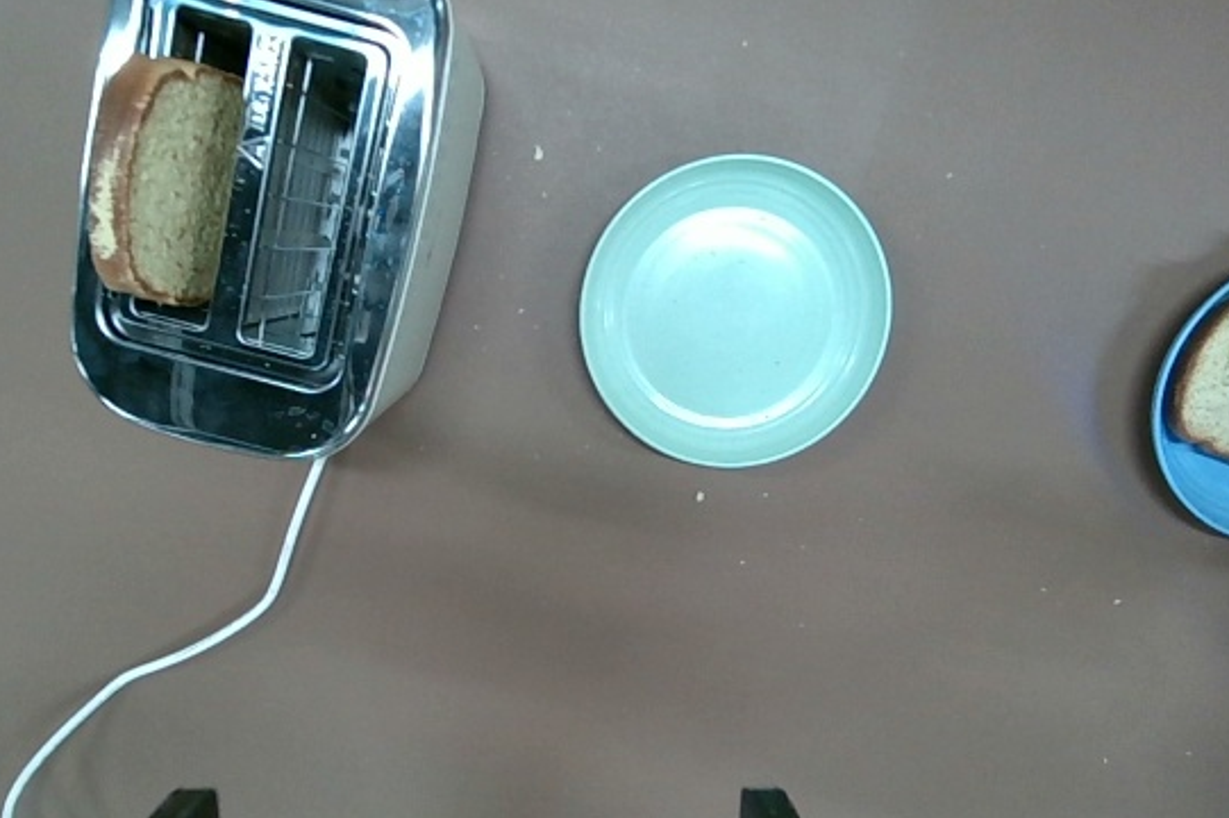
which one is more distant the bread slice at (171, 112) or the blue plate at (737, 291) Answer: blue plate
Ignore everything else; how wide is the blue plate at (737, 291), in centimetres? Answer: 19.8
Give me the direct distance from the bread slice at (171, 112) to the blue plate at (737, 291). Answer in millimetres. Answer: 354
